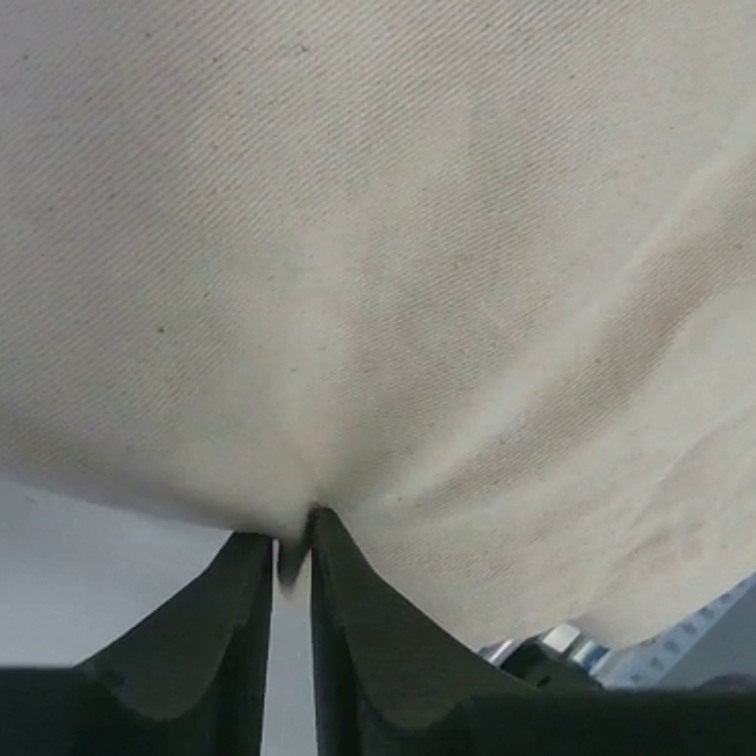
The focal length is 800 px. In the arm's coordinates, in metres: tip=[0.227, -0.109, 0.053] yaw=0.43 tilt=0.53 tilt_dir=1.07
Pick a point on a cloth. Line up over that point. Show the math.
Cloth: pixel (509, 240)
Where the gripper would land: (256, 481)
Gap right in the image ≈ 0.050 m
Gap up in the image ≈ 0.046 m
Image right, in the arm's axes = (cos(yaw), sin(yaw)) = (cos(0.43), sin(0.43)) = (0.909, 0.417)
Image up, in the arm's axes = (-sin(yaw), cos(yaw)) = (-0.417, 0.909)
Move = gap right × image right + gap up × image up = 0.050 × (0.909, 0.417) + 0.046 × (-0.417, 0.909) = (0.026, 0.063) m
Target = tip + move = (0.227, -0.109) + (0.026, 0.063) = (0.253, -0.046) m
Length of the move = √(0.026² + 0.063²) = 0.068 m
Lined up already (within 0.02 m)? 0.068 ≥ 0.02, so no
